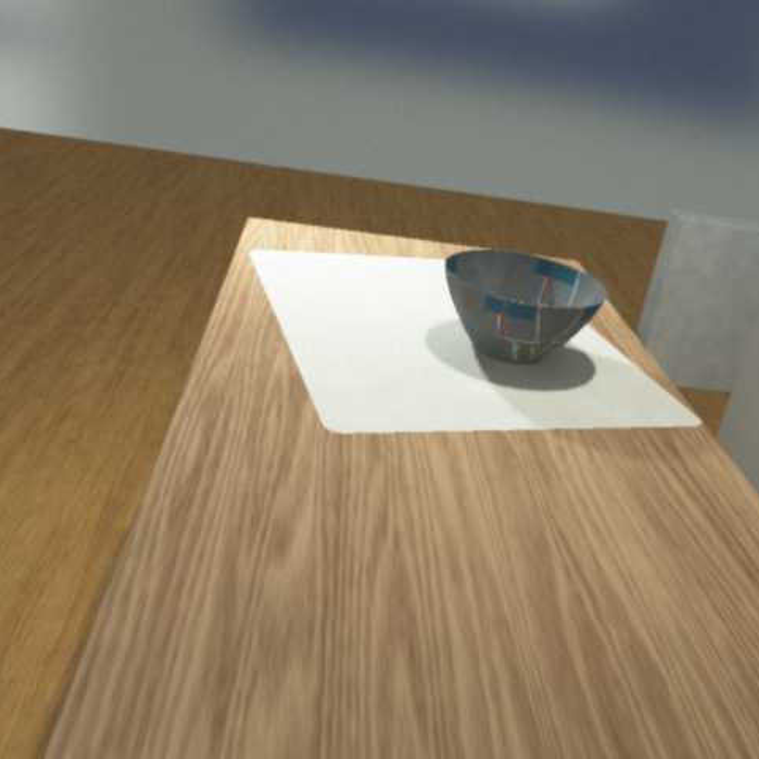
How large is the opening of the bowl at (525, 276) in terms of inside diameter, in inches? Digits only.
7.8
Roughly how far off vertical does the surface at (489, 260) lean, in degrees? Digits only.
17
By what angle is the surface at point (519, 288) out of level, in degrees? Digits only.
61
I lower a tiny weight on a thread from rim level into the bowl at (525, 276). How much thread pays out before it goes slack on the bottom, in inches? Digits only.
3.6
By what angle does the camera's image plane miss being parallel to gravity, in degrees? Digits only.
25
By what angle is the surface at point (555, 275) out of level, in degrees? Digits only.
70
